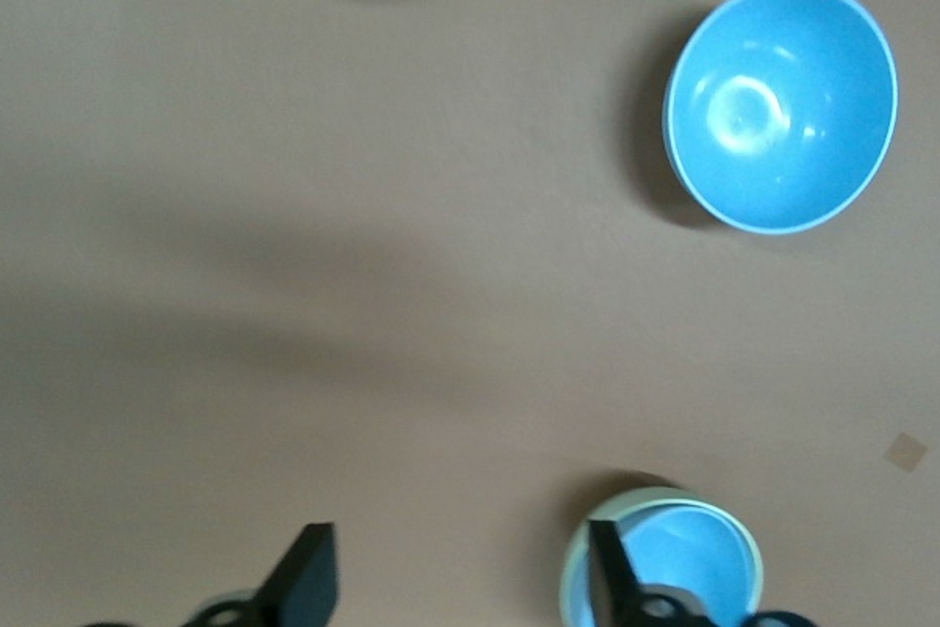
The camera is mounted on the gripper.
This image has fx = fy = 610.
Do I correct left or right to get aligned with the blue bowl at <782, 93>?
Right for the blue bowl at <782, 93>.
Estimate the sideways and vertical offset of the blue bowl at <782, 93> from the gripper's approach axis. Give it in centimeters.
You'd move 18.6 centimeters right and 18.4 centimeters up.
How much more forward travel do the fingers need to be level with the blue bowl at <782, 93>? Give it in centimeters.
I'd say 22.9 centimeters.
